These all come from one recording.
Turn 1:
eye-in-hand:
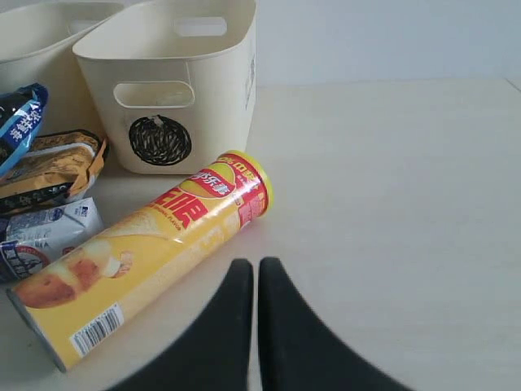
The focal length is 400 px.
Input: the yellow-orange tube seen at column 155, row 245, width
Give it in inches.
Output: 2.4 inches
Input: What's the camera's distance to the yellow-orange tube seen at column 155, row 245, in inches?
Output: 11.6 inches
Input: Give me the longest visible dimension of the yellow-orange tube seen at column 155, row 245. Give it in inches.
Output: 8.1 inches
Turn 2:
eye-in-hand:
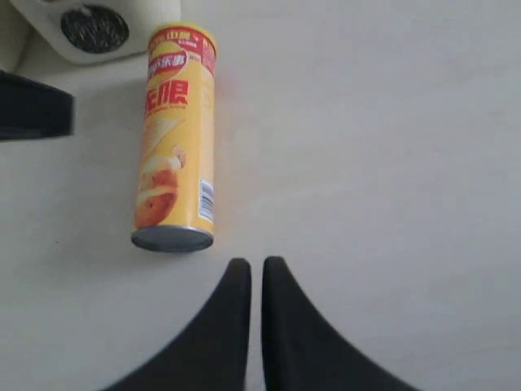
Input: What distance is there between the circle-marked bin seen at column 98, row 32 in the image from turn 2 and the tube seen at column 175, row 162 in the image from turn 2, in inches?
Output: 8.0 inches
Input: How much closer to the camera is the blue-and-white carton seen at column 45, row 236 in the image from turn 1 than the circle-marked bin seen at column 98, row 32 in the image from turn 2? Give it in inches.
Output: 4.1 inches
